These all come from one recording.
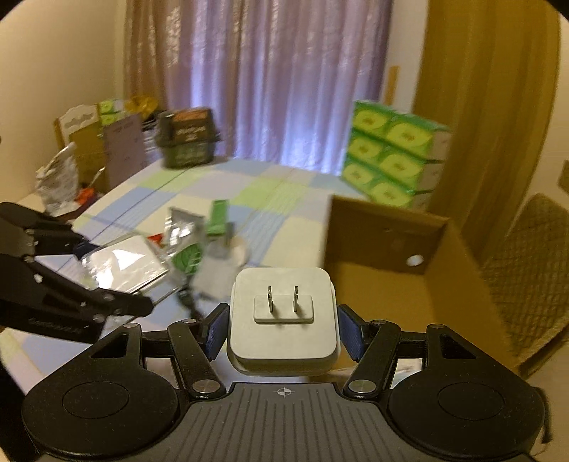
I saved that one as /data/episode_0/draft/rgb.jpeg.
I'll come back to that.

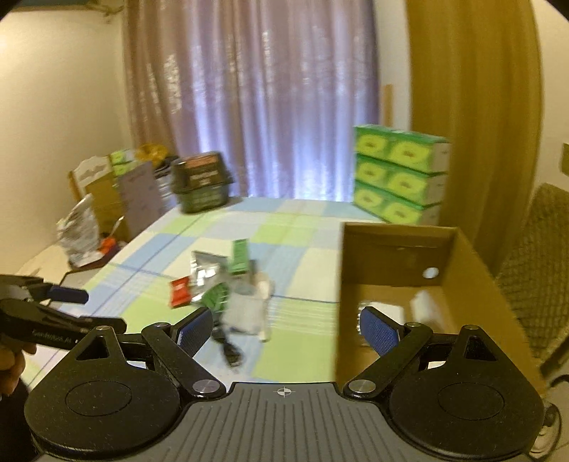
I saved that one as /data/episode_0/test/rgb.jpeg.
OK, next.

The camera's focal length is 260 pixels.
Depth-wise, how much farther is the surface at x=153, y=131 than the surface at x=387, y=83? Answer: 2.4 feet
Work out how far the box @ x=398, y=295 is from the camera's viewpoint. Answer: 1.5 feet
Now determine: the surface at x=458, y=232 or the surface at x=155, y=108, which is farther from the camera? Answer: the surface at x=155, y=108
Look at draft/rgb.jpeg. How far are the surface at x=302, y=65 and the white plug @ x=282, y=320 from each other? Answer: 5.2 feet
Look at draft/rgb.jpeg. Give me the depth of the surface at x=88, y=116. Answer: 3.8 feet
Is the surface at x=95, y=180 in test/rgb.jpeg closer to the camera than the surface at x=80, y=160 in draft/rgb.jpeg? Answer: nope
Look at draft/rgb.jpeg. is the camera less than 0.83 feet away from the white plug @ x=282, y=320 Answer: yep
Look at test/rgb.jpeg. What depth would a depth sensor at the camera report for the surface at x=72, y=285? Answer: 2.6 feet
